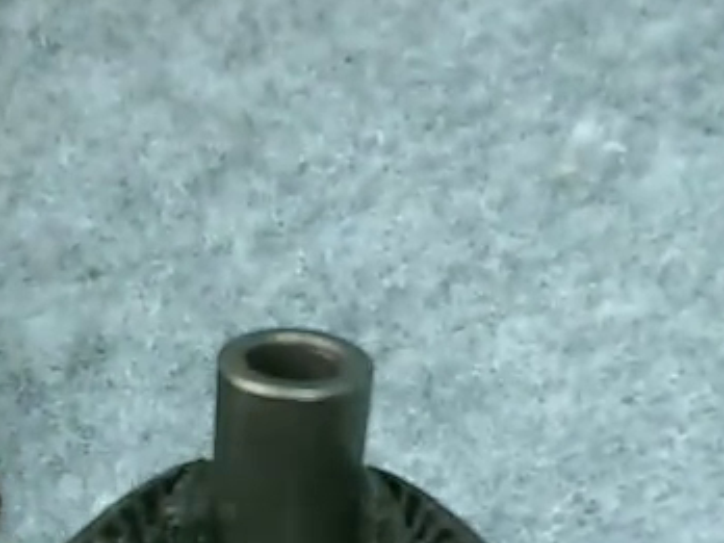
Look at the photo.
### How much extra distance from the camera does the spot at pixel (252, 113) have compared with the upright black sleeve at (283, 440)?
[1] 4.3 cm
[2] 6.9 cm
2

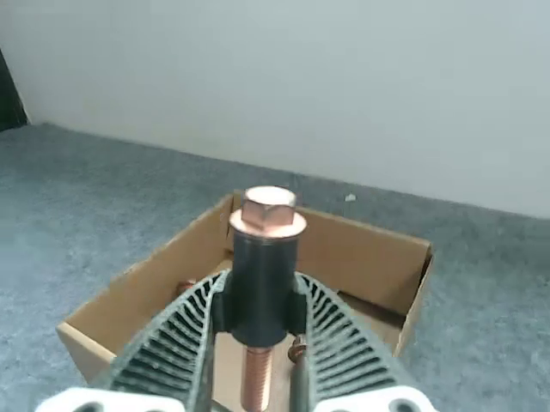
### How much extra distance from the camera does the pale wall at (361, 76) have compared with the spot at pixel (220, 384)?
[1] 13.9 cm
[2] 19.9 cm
1

